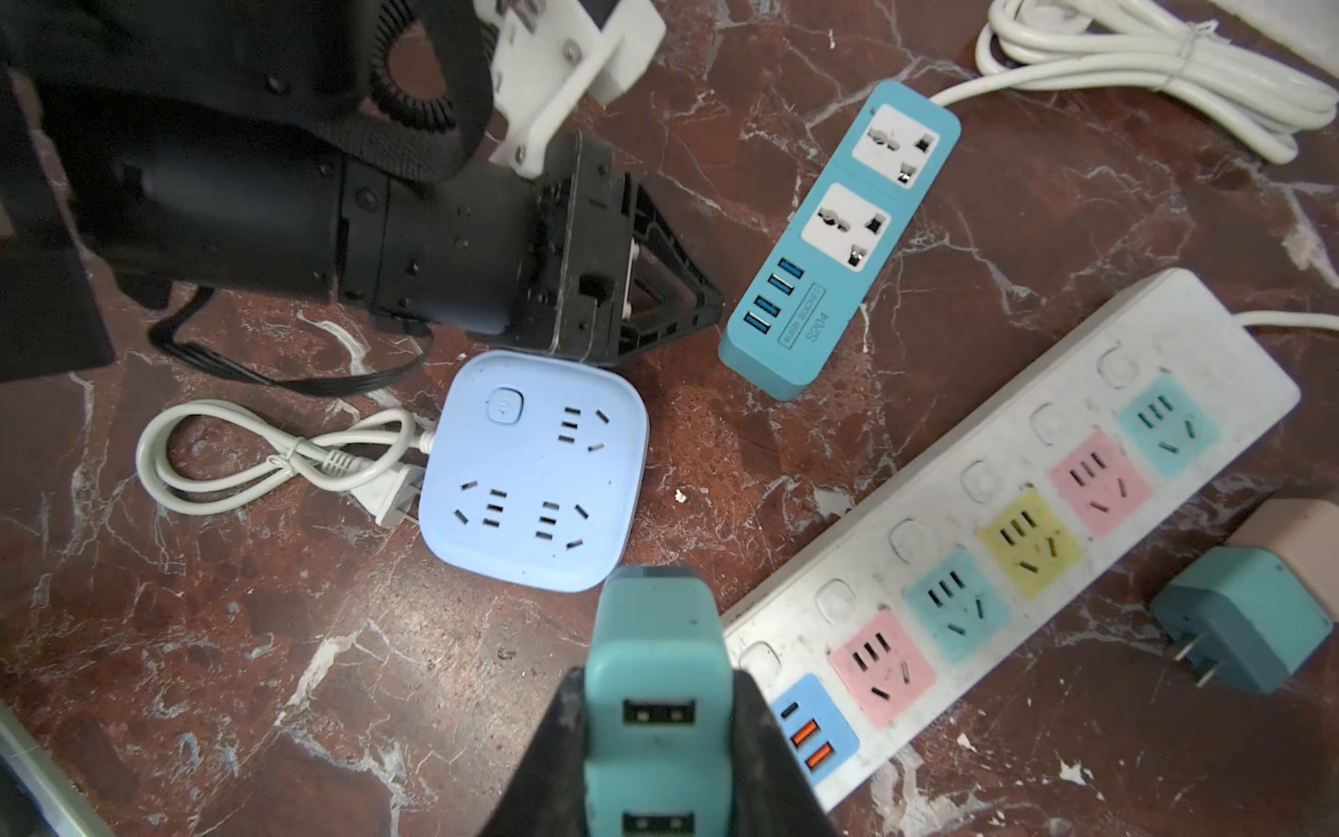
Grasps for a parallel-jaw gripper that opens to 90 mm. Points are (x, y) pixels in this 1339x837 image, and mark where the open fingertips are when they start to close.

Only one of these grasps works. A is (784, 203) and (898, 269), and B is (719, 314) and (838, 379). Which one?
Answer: A

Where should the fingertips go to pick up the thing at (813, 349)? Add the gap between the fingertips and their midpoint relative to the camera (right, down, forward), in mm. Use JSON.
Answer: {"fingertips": [[774, 217], [888, 288]], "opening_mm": 71, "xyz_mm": [97, -86, 256]}

